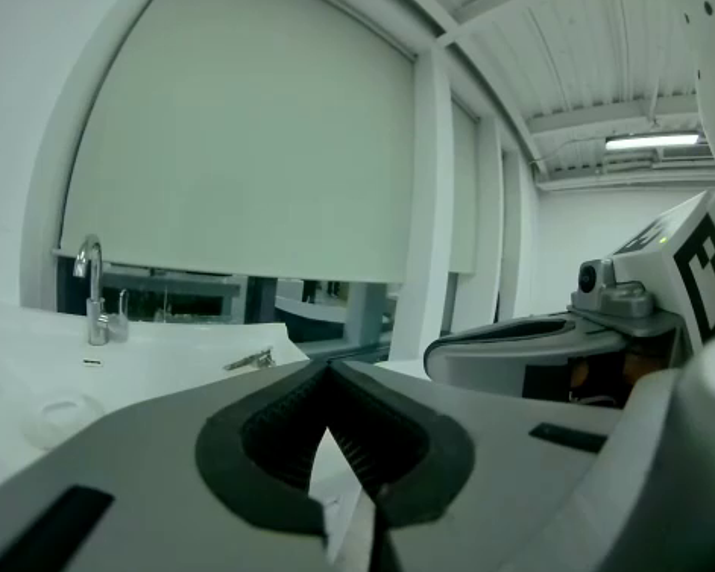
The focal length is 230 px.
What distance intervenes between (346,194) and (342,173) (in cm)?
9.8

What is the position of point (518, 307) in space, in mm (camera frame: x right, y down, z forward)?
(1955, 305, 2583)

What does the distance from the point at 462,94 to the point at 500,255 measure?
1.432 metres

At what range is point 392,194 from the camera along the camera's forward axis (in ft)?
3.793

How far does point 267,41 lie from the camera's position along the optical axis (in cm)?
57.4

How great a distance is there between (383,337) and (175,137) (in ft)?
5.659

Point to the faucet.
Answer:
[96,316]

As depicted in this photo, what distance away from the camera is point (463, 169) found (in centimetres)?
168.8

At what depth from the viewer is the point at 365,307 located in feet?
5.207

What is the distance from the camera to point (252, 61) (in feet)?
1.860

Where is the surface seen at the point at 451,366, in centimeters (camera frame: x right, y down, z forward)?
(4.9, 4.3, 11.8)

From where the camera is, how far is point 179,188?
547 mm

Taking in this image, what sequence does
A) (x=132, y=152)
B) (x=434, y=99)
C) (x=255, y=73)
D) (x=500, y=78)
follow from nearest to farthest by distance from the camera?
1. (x=132, y=152)
2. (x=255, y=73)
3. (x=434, y=99)
4. (x=500, y=78)

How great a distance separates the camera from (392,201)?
45.80 inches

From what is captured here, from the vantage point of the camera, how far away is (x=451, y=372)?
0.119 metres

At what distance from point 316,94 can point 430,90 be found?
0.835 metres

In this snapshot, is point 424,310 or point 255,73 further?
point 424,310

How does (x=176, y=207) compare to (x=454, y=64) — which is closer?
(x=176, y=207)

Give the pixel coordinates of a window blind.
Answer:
(245, 120)
